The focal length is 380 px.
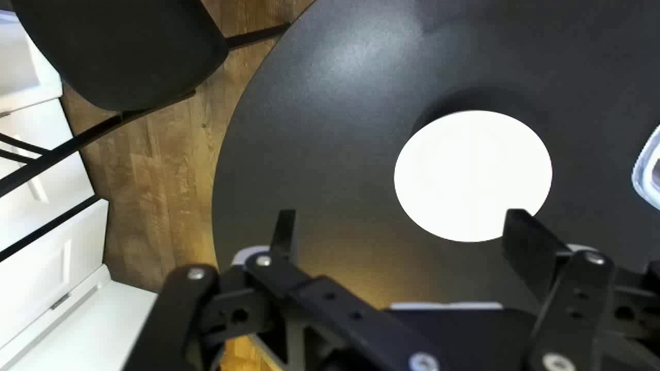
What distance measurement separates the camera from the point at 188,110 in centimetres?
152.7

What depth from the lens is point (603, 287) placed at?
0.312ft

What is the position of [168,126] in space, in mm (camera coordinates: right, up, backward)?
(-688, 253, -1590)

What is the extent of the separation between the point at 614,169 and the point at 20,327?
2.249 meters

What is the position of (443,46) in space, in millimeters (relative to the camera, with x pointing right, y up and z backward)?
(129, 163, -441)

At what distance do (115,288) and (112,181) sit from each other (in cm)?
70.9

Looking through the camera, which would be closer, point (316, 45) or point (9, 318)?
point (316, 45)

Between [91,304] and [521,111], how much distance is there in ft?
7.622

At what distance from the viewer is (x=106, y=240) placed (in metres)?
2.051

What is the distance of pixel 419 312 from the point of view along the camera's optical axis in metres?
0.095

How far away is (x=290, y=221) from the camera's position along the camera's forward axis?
14.8 centimetres

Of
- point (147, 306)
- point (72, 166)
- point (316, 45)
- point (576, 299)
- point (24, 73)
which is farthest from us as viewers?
point (147, 306)

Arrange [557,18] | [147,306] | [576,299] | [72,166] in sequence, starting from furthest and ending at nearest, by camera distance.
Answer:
[147,306] → [72,166] → [557,18] → [576,299]

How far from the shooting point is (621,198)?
466 millimetres

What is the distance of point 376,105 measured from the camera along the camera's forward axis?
49.5cm

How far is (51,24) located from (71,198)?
1162 millimetres

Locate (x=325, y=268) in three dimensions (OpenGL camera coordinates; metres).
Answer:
(-0.011, -0.140, -0.649)

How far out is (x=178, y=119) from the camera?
156.1 cm

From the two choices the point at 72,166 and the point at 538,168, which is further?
the point at 72,166

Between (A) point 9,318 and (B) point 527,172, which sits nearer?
(B) point 527,172

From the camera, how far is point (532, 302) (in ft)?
1.849

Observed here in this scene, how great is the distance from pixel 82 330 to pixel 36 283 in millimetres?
383

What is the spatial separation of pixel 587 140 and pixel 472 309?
1.473ft
